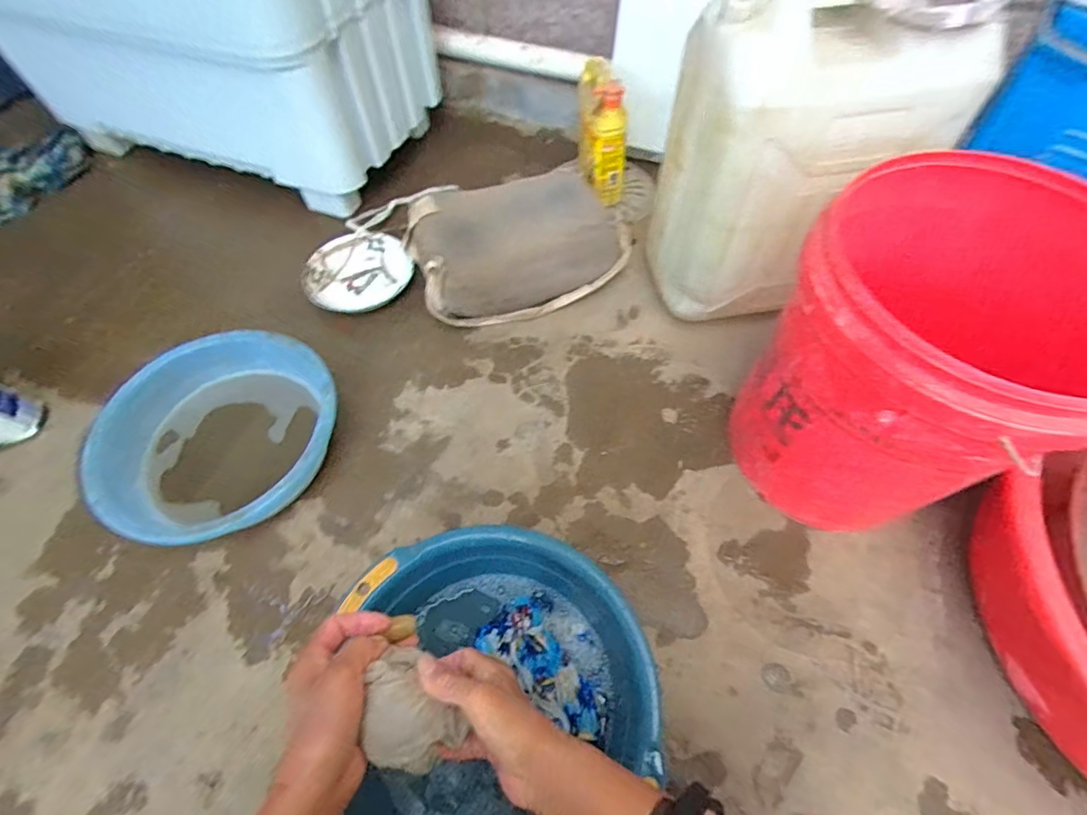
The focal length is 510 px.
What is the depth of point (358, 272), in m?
0.917
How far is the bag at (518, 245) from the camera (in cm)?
90.2
